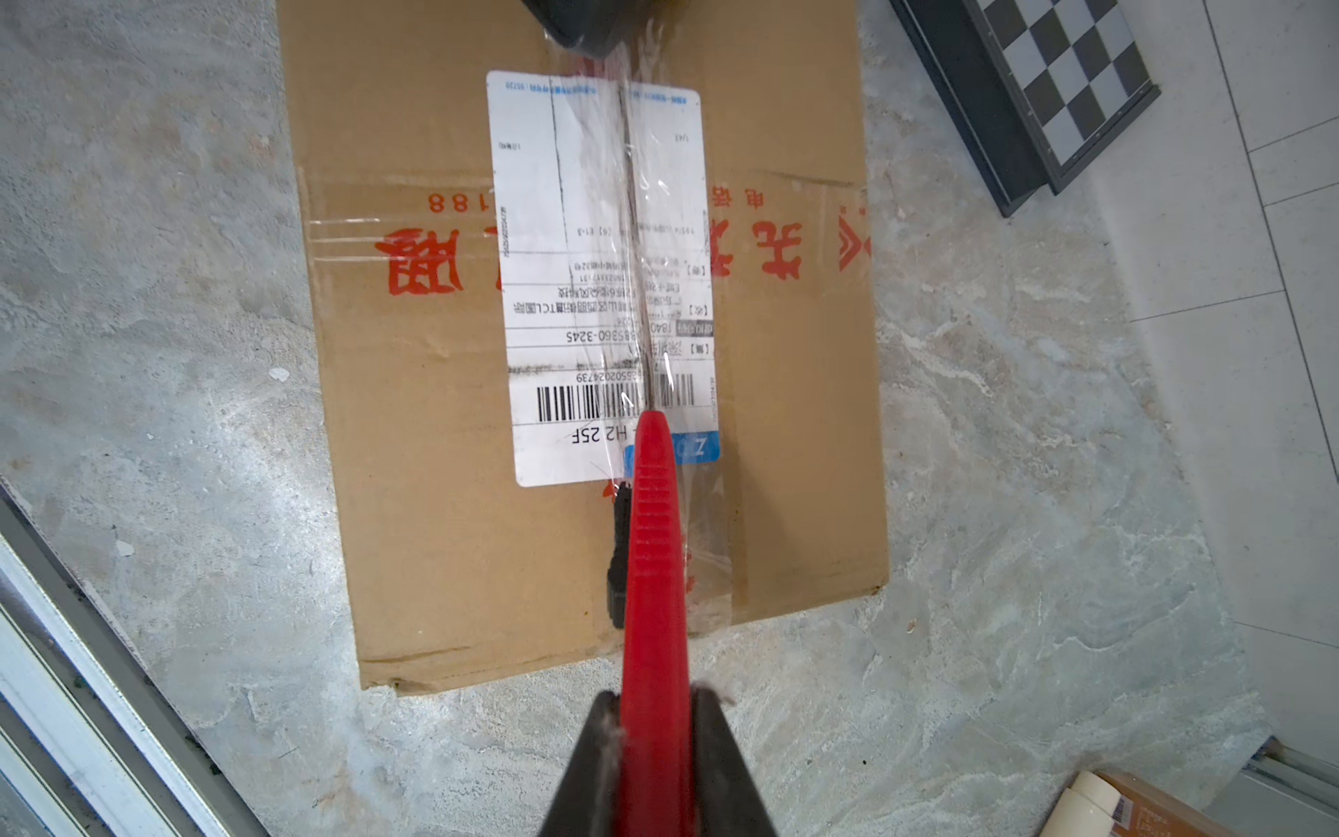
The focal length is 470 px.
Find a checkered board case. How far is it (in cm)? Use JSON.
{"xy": [1062, 47], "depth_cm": 32.4}
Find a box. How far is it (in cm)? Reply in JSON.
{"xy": [476, 559], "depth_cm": 15.3}
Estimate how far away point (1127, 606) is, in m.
0.41
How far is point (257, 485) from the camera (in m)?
0.25
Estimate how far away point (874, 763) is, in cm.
35.4
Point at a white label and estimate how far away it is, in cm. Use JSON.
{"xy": [555, 120], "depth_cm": 15.0}
